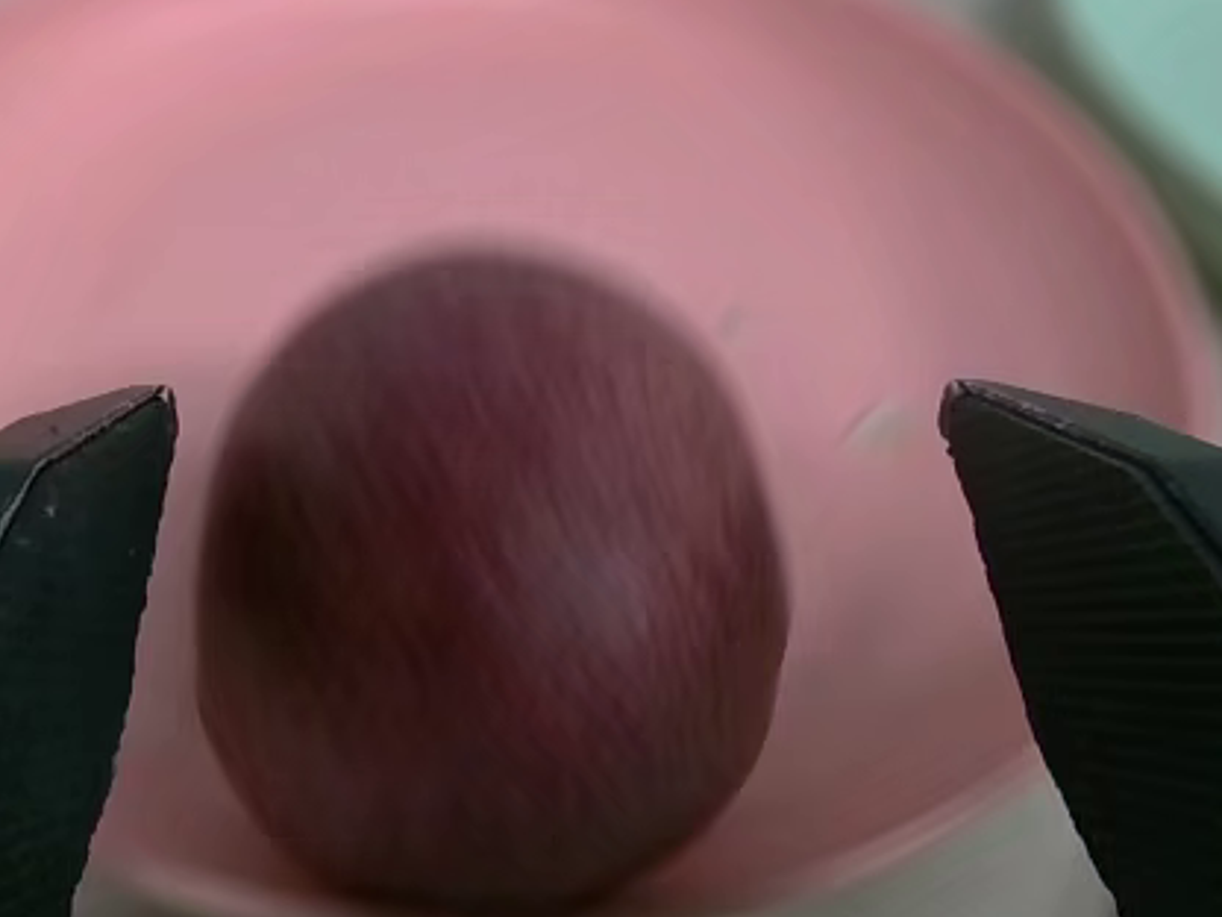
Planning a pinch grasp on the reddish-pink ball @ [489, 627]: how wide is it? Roughly is fine. Reply in plain English.
From the image, the width of the reddish-pink ball @ [489, 627] is estimated at 0.05 m.
